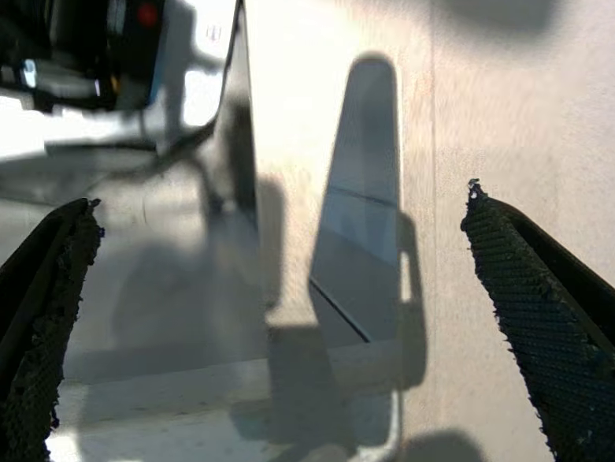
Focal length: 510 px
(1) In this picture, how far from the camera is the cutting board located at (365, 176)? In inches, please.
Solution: The cutting board located at (365, 176) sits about 6.6in away.
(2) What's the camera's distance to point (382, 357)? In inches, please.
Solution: Depth: 7.0in.
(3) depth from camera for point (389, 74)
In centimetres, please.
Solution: Around 16.3cm.
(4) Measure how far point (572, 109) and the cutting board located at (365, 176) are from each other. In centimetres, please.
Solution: Looks like 6.7cm.
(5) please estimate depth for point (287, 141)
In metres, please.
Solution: Approximately 0.161m.
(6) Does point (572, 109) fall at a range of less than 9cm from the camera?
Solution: no
